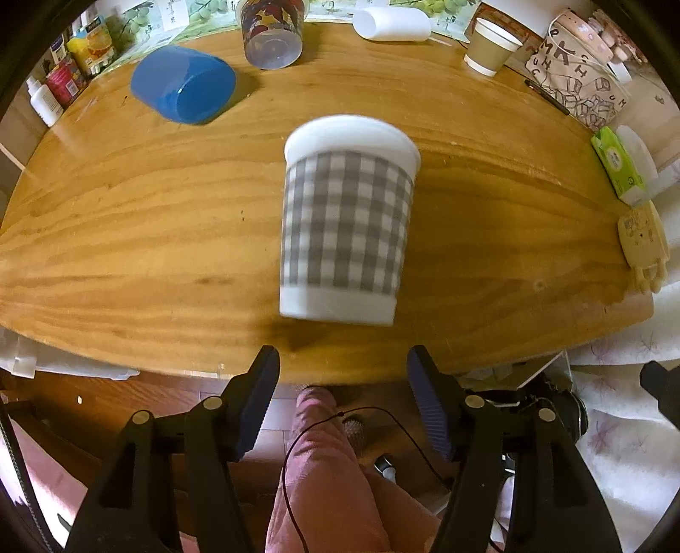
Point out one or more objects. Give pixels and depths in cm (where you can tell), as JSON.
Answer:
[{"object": "blue cup", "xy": [184, 85], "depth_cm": 12.3}, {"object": "tissue pack", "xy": [617, 164]}, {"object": "brown paper cup", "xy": [489, 50]}, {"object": "wooden table", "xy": [127, 212], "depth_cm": 14.6}, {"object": "upside-down printed tumbler", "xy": [273, 34]}, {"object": "grey checked band", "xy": [345, 222]}]

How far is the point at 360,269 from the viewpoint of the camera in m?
0.094

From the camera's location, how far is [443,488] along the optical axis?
779 millimetres

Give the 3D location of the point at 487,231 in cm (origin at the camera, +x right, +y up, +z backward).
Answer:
(11.1, 4.0, -17.3)

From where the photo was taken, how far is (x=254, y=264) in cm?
14.9

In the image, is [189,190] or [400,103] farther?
[400,103]

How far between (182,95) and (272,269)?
0.153m

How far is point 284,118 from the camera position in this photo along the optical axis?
17.7 centimetres

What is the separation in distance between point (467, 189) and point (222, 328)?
20.0 cm

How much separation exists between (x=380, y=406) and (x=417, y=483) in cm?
39.8

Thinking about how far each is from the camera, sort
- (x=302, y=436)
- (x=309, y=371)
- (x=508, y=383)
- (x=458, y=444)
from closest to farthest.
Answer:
1. (x=458, y=444)
2. (x=309, y=371)
3. (x=302, y=436)
4. (x=508, y=383)

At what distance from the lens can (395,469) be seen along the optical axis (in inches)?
31.05

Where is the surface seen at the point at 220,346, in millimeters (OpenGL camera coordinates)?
(-69, -35, -137)

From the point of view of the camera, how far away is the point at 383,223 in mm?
96

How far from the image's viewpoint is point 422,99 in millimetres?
203

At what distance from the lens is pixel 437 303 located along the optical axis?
156mm

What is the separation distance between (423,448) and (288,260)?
3.288 feet

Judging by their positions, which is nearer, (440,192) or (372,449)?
(440,192)
